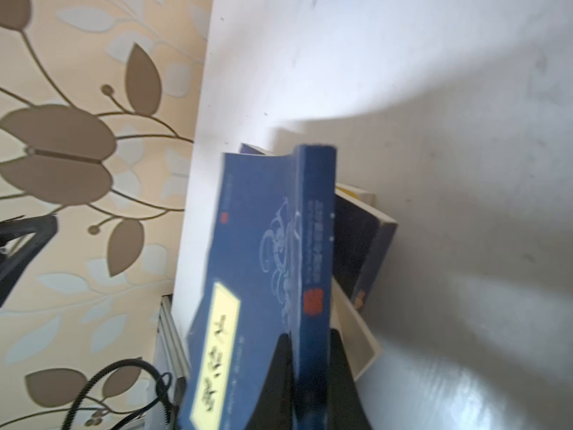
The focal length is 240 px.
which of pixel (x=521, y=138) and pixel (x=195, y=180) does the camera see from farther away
pixel (x=195, y=180)

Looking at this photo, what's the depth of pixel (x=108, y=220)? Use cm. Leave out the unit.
48.2

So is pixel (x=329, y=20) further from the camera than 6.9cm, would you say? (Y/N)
Y.

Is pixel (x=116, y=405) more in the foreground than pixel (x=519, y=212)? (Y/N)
N.

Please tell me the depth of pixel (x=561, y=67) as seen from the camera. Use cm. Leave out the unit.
7.5

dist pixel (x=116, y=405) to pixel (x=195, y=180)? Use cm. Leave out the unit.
53.5

